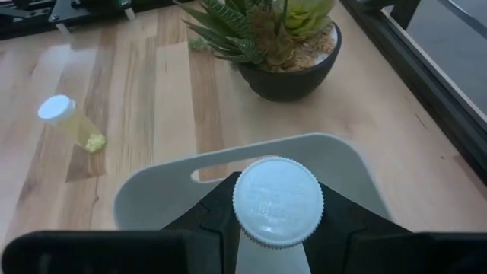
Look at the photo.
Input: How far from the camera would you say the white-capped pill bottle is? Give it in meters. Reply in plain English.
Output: Estimated at 0.071 metres.
